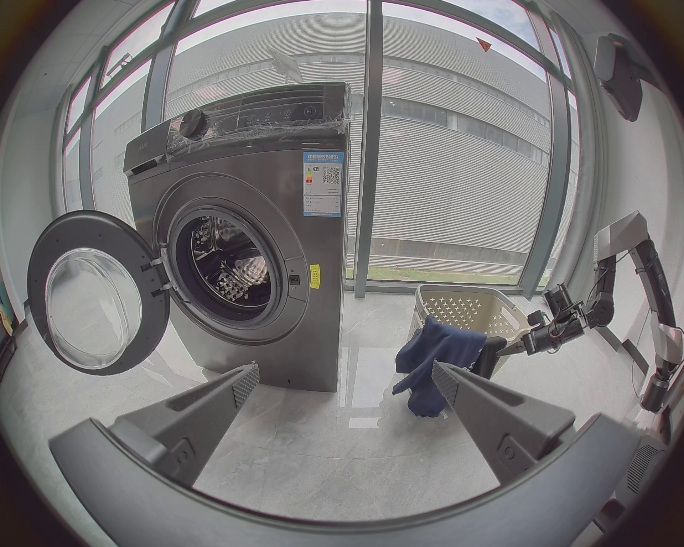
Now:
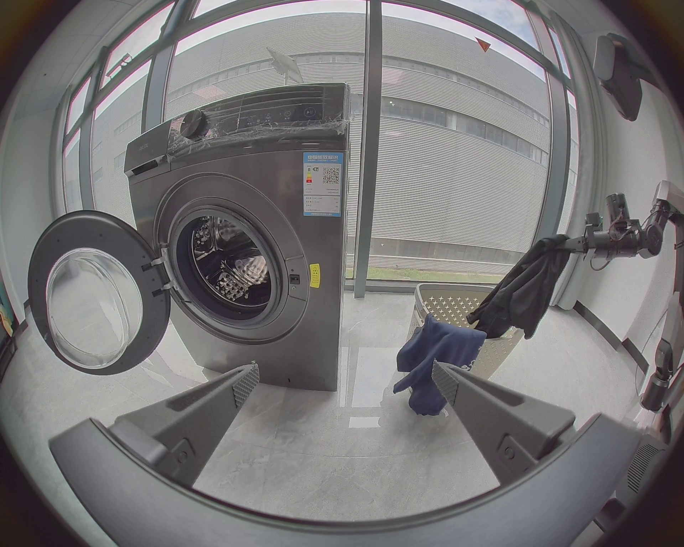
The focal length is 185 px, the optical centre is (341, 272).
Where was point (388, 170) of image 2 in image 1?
[387, 170]
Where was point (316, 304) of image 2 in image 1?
[316, 305]
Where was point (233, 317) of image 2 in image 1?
[233, 317]
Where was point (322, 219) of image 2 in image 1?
[322, 219]
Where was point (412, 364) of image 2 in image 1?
[411, 365]
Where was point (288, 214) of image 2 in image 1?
[287, 214]
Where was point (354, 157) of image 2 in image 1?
[354, 157]
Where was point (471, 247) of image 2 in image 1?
[471, 248]
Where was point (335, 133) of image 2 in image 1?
[335, 132]
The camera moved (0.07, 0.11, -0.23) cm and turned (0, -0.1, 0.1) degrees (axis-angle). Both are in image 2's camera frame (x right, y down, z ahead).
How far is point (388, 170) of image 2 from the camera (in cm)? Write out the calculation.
In image 1: (387, 170)
Lens distortion: too large to triangulate
Depth ~ 96.1 cm
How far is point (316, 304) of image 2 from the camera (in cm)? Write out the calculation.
In image 1: (316, 305)
Lens distortion: small
With the camera's turn undone = (316, 305) rotated by (0, 0.1, -0.1) degrees = (316, 305)
Disparity in y = 305 - 304 = 1 px, too small to triangulate
Depth ~ 40.8 cm
